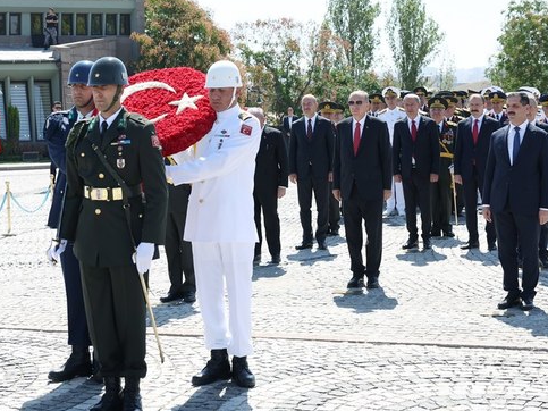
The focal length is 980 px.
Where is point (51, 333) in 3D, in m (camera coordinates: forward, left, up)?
(8.71, 1.98, -1.13)

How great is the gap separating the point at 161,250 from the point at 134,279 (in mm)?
7227

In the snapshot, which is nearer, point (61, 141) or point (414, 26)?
point (61, 141)

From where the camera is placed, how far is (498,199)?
9800 millimetres

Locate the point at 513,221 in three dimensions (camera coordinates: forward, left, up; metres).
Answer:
(9.80, -2.39, -0.16)

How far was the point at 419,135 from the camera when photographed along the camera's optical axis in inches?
570

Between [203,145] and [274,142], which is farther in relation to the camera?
[274,142]

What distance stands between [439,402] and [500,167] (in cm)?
400

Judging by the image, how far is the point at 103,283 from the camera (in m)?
6.25

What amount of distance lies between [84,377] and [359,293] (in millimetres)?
4053

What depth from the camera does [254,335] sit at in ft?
27.9

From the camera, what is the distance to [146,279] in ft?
23.4

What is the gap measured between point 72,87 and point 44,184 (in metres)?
24.5

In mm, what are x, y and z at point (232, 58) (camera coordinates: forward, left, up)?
(55528, 2380, 8328)

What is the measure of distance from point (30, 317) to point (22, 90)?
143ft

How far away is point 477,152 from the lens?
548 inches

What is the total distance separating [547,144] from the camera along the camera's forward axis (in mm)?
9681

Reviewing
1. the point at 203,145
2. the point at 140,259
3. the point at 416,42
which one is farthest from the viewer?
the point at 416,42

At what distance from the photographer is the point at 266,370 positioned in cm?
731

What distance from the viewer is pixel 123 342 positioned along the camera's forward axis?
246 inches

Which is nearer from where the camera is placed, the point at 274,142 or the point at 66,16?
the point at 274,142

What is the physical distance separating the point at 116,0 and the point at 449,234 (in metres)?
43.0

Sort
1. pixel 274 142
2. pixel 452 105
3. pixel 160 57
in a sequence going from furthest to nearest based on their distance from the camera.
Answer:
pixel 160 57, pixel 452 105, pixel 274 142
